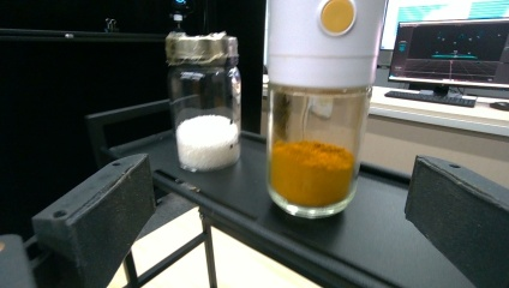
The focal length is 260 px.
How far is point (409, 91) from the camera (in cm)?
171.9
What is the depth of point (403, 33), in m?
1.69
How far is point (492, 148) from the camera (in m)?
1.19
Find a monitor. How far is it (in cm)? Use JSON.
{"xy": [450, 54], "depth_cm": 155.5}
